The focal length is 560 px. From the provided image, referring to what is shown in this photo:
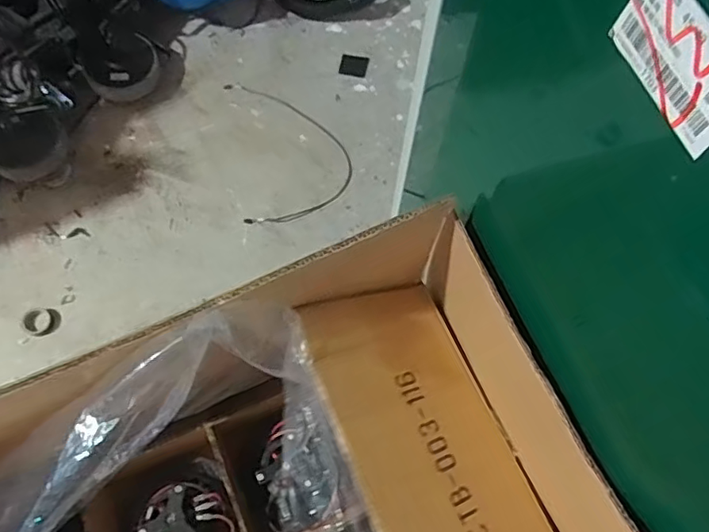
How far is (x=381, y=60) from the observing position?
124.8cm

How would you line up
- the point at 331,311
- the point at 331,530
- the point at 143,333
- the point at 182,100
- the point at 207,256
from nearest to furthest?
the point at 143,333 → the point at 331,530 → the point at 331,311 → the point at 207,256 → the point at 182,100

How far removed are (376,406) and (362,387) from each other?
0.067 feet

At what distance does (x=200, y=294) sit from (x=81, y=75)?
55.9 cm

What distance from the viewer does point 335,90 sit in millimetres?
1228

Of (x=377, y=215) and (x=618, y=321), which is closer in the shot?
(x=618, y=321)

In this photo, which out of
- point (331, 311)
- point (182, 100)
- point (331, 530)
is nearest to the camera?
point (331, 530)

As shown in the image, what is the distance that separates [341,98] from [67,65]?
573 mm

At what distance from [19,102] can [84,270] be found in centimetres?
34.1

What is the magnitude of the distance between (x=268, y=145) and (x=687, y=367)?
88.9 centimetres

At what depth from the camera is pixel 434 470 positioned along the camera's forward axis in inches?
20.02

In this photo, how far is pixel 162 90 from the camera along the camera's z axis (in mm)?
1186

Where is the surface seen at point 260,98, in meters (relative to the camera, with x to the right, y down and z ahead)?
(-0.201, -0.356, 1.204)

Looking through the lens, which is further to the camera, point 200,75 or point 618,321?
point 200,75

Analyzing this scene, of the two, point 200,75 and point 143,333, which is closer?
point 143,333

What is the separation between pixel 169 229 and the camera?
1076 millimetres

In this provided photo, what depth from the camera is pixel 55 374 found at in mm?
404

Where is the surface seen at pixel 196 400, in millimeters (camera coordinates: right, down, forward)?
(-148, 126, 528)

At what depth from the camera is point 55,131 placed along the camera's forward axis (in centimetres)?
109.2

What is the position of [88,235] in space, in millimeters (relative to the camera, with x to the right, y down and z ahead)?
(-503, -58, 1066)

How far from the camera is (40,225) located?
1.071 m

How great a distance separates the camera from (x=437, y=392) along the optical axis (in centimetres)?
55.9

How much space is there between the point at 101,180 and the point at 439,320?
0.799 meters
